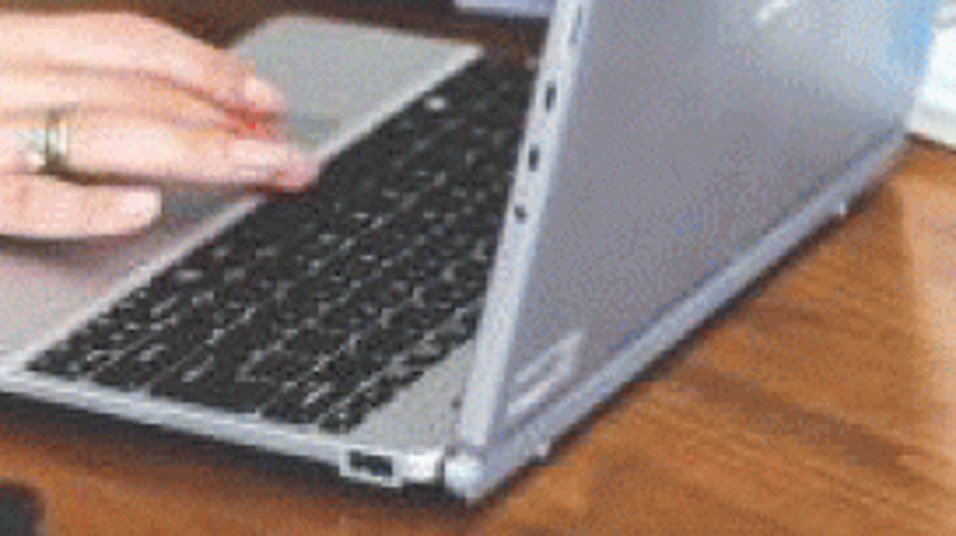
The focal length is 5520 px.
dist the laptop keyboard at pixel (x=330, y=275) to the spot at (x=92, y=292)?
Roughly 0.07 m.
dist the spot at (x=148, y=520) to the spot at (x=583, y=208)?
Roughly 0.15 m.
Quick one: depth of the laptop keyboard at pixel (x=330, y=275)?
Roughly 1.63 m.
